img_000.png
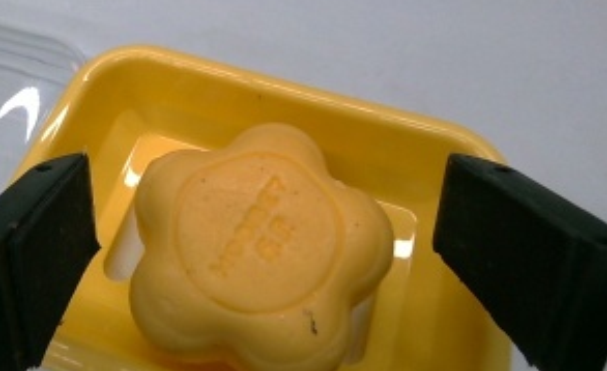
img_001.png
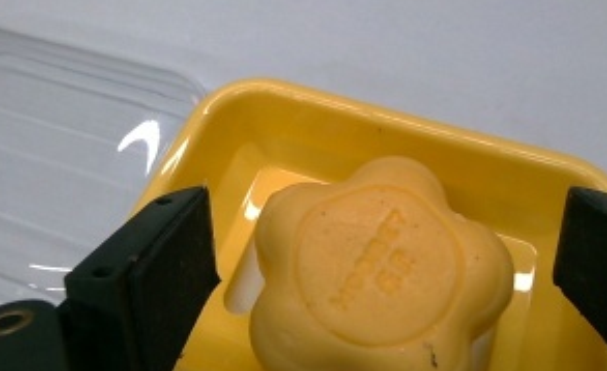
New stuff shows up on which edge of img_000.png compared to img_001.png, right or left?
right
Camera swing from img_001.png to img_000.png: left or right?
right
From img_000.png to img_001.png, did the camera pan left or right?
left
